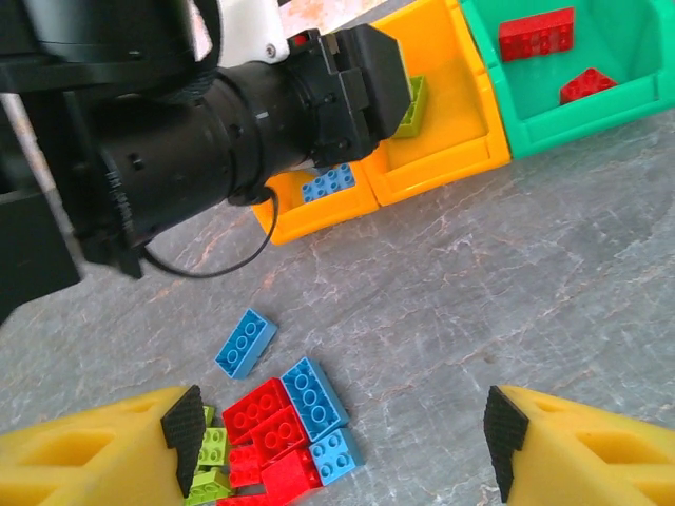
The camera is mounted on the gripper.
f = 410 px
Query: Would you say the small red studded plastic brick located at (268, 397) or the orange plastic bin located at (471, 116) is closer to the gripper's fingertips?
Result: The small red studded plastic brick
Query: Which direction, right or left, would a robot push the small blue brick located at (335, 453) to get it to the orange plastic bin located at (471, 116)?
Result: Right
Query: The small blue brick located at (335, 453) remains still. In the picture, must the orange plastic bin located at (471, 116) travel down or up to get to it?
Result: Down
